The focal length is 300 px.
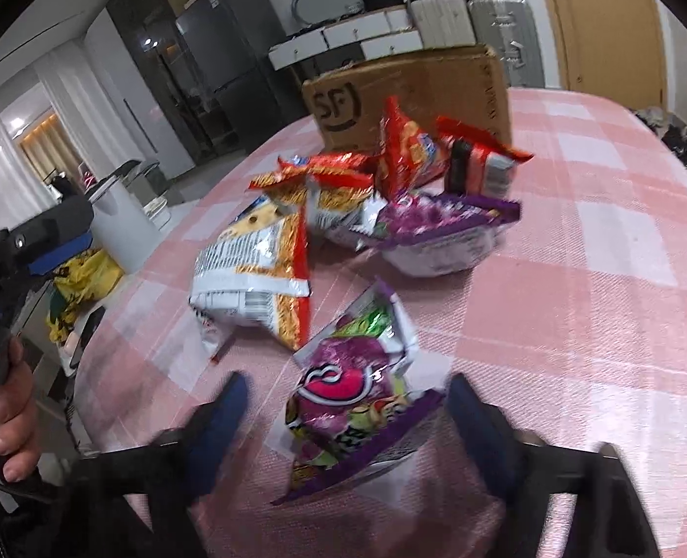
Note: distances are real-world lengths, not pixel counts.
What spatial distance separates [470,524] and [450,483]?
0.023 m

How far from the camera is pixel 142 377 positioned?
230 millimetres

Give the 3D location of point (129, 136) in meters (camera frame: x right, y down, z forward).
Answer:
(-2.734, -1.889, 2.829)

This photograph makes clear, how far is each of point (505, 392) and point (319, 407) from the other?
96 mm

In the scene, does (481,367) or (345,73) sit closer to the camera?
(481,367)

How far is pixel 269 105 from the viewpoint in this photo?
7.206 ft

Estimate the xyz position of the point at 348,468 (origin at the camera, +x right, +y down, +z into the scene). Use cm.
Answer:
(0.2, 6.9, 9.4)

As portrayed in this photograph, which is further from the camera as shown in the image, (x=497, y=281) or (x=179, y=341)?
(x=179, y=341)

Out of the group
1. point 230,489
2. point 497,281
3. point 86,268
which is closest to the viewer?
point 230,489

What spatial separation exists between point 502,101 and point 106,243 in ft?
3.002

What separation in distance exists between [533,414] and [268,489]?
0.475 feet

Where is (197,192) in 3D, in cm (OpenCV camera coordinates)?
(-135.6, -82.3, 251.8)

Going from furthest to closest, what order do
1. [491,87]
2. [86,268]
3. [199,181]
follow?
[199,181], [86,268], [491,87]

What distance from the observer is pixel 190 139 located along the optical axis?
289.7 centimetres

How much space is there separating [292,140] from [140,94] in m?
3.518

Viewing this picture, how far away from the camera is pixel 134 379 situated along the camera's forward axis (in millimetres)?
231

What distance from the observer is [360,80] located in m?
0.270

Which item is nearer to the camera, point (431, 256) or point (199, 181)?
point (431, 256)

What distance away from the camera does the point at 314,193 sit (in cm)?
18.8

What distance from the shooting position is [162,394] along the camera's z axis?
20.7 cm

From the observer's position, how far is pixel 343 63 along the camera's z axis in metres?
1.821

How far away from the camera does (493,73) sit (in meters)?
0.213

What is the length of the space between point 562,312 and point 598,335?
0.028 m
